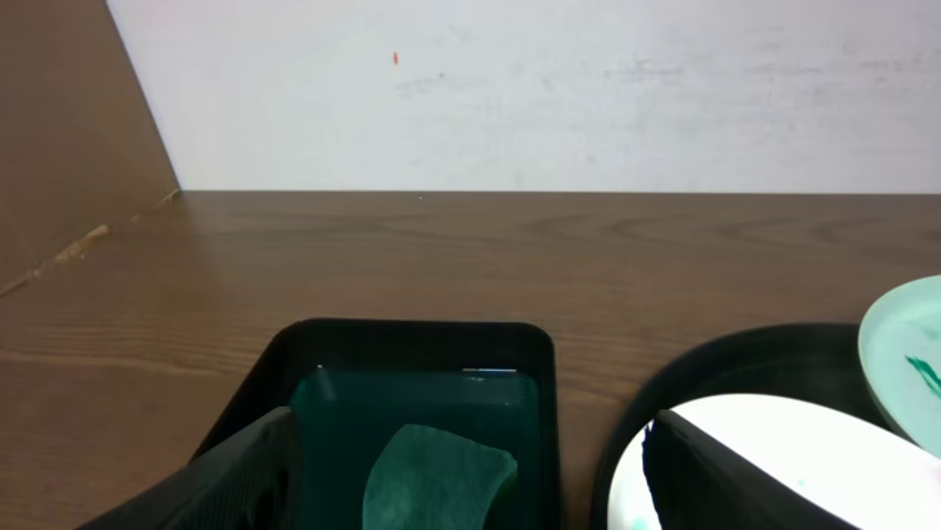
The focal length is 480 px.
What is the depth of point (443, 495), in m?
0.229
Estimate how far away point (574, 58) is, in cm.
52.1
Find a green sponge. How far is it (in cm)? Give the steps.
Location: (443, 476)
Endpoints: (369, 477), (515, 477)
Apparent size = 515 - 369 = 146 px
True size ~ 7.4 cm
Distance from the camera = focal length * true size / apparent size = 480 * 7.4 / 146 = 24.3 cm
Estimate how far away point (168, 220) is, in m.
0.609
